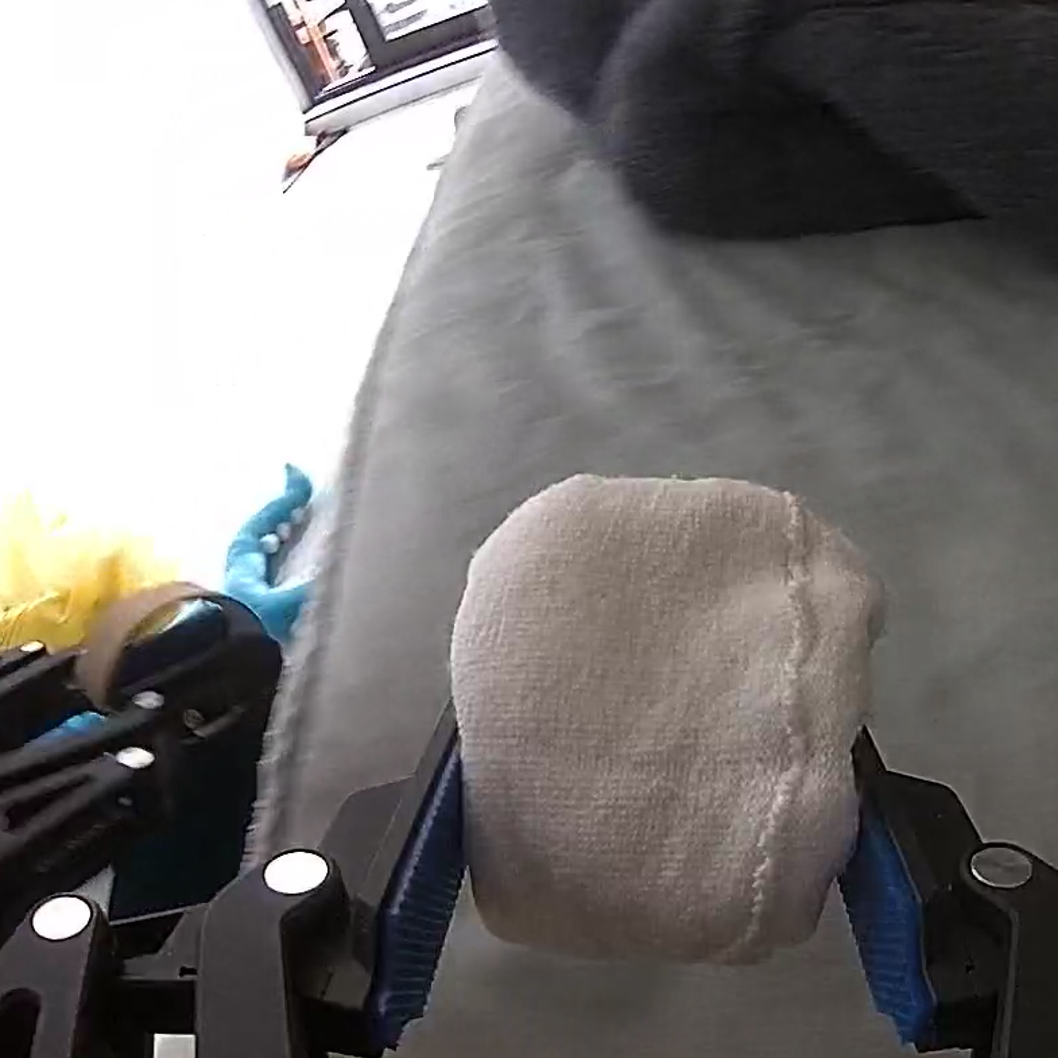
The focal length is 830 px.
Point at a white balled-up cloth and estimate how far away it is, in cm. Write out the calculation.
Pixel: (665, 714)
Opposite edges: (455, 710), (862, 727)
Apparent size = √((862 − 455)² + (727 − 710)²) = 407 px
Physical size ≈ 5.2 cm
Distance = focal length × physical size / apparent size = 830 × 5.2 / 407 = 10.6 cm
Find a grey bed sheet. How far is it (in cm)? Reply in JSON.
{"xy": [1055, 667], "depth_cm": 18.4}
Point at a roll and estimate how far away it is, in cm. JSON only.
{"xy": [139, 634], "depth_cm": 19.1}
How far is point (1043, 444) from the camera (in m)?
0.235
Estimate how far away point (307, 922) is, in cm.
6.8
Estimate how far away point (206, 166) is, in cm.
159.1
